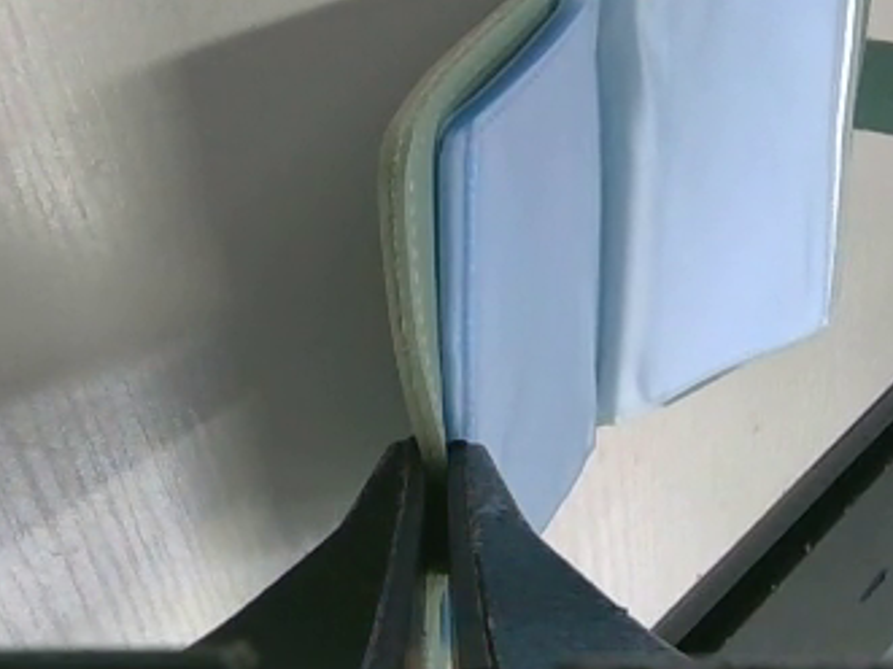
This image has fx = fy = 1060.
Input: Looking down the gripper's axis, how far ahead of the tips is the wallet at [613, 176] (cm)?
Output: 5.2cm
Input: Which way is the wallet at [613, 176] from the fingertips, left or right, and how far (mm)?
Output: right: 28mm
